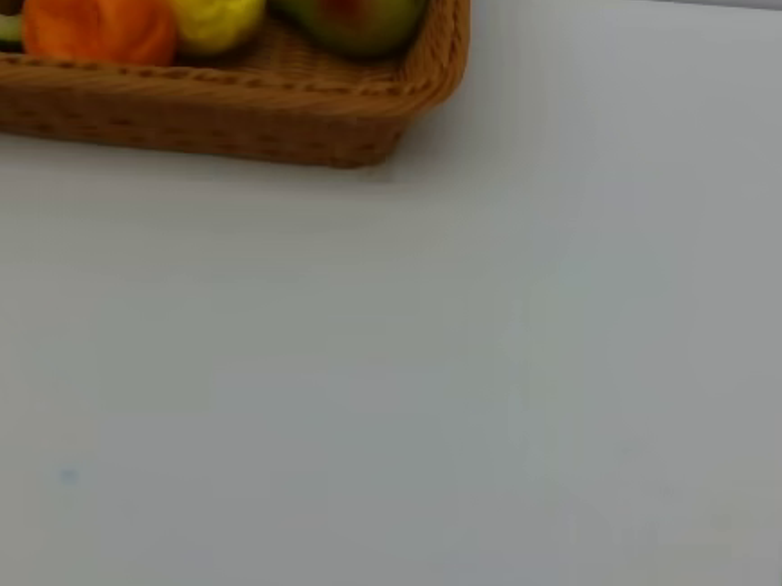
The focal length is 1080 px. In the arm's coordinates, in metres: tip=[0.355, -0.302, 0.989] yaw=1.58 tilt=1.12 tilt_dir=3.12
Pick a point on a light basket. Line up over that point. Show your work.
Light basket: at (168, 107)
Where the gripper would land: below the image
Error right in the image ≈ -0.062 m
Error up in the image ≈ 0.330 m
Image right, in the arm's axes = (cos(yaw), sin(yaw)) = (cos(1.58), sin(1.58)) = (-0.009, 1.000)
Image up, in the arm's axes = (-sin(yaw), cos(yaw)) = (-1.000, -0.009)
Move = error right × image right + error up × image up = -0.062 × (-0.009, 1.000) + 0.330 × (-1.000, -0.009) = (-0.329, -0.065) m
New position = tip + move = (0.355, -0.302) + (-0.329, -0.065) = (0.026, -0.367) m
Distance to move = √((-0.329)² + (-0.065)²) = 0.335 m
Lined up to begin with (within 0.02 m)? 0.335 ≥ 0.02, so no
